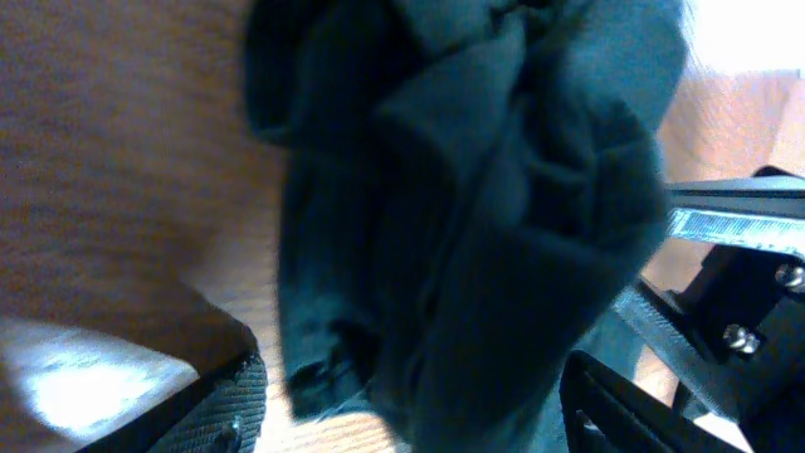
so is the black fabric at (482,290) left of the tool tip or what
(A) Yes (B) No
(B) No
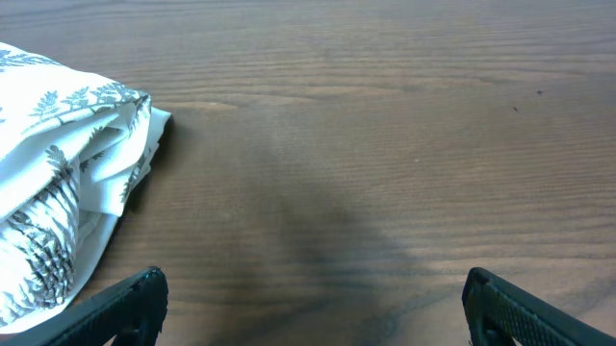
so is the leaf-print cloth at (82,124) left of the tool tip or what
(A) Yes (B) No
(A) Yes
